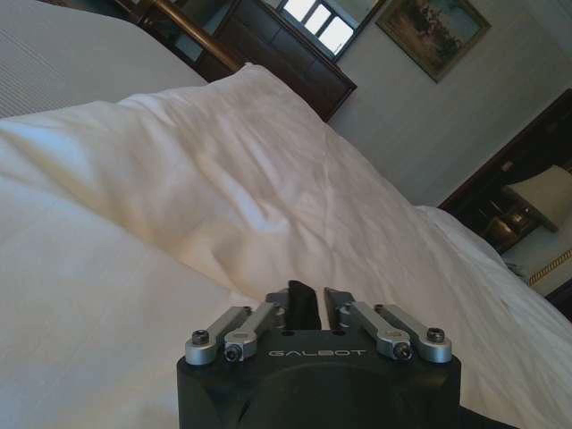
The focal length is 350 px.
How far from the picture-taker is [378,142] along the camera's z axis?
3.535m

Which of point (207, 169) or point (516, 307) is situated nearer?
point (207, 169)

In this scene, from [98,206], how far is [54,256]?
58 millimetres

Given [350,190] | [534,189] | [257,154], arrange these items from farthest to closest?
[534,189]
[350,190]
[257,154]

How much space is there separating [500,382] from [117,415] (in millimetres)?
584

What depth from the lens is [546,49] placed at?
3134 mm

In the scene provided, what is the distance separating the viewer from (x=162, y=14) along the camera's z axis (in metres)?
1.467

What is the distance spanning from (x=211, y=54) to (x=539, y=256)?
7.888 feet

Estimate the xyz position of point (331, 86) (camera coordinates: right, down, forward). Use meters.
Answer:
(0.354, -1.103, 2.901)

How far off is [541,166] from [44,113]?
153.29 inches

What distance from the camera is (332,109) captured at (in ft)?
9.771

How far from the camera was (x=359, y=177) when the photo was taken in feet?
3.279

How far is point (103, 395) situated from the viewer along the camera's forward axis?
0.149 m

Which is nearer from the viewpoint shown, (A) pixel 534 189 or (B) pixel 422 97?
(A) pixel 534 189

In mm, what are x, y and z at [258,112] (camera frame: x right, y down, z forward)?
(-66, -244, 796)

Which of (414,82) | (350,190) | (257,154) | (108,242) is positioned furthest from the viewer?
(414,82)

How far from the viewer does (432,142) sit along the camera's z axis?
350.8 cm

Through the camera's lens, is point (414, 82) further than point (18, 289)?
Yes

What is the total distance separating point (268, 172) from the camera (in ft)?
1.651

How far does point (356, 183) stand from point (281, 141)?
297 mm

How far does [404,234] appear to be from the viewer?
32.31 inches

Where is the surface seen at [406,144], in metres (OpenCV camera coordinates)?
(1.182, -0.759, 3.527)

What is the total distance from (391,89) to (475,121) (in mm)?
888
